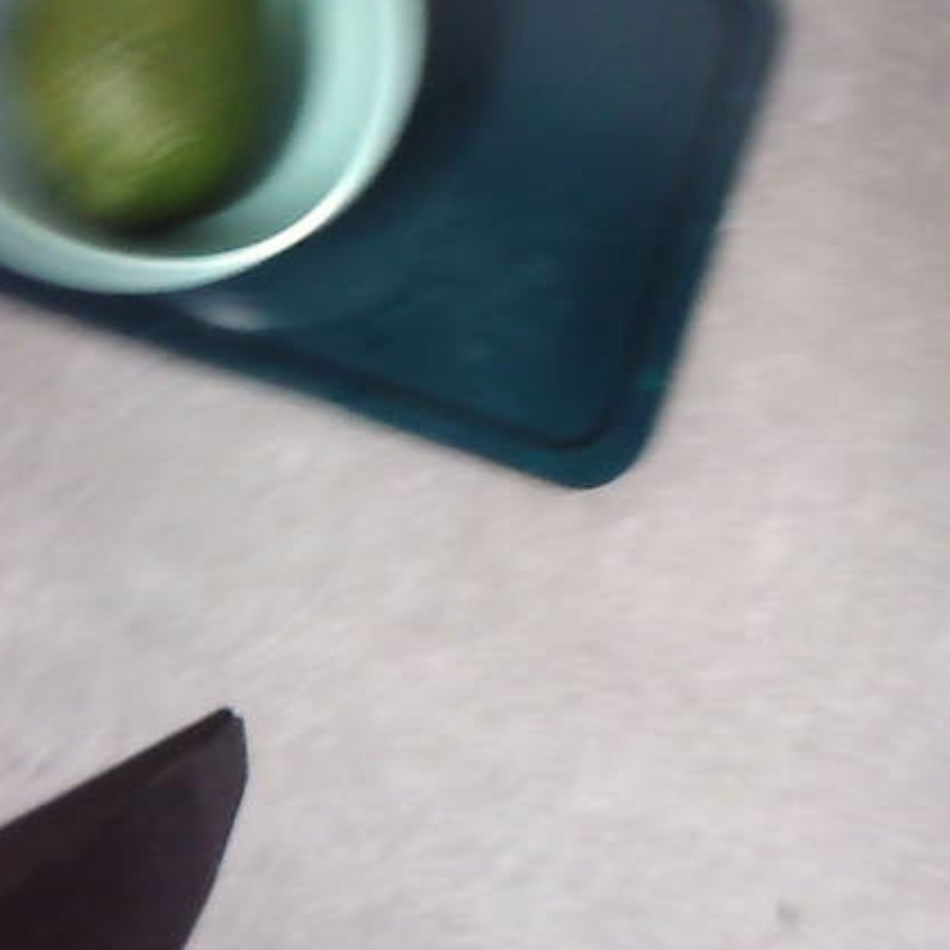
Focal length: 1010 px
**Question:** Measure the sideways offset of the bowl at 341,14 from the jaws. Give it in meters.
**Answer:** 0.068 to the left

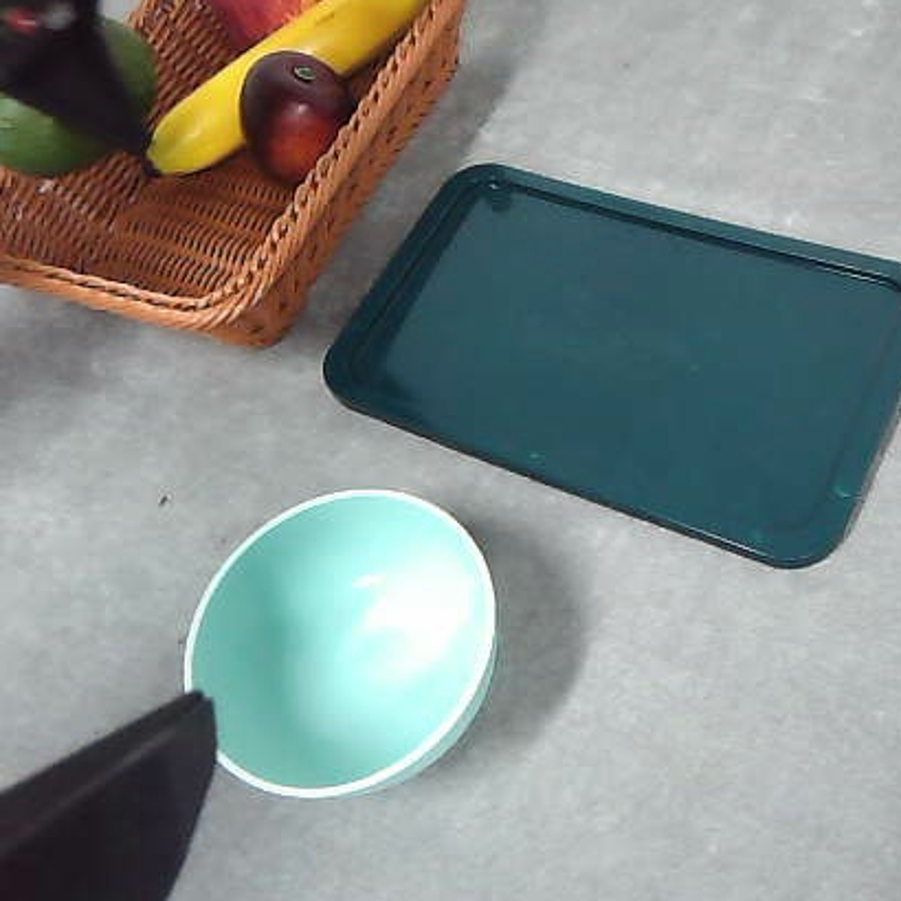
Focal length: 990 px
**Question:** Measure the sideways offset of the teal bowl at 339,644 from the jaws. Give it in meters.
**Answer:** 0.103 to the left

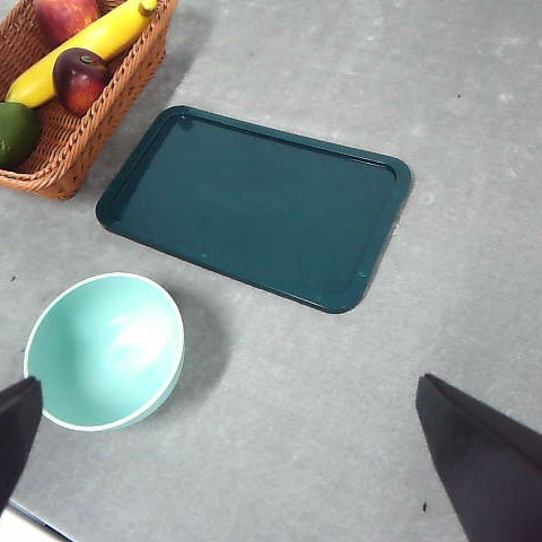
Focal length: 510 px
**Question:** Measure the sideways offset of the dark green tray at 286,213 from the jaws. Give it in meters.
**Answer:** 0.052 to the right

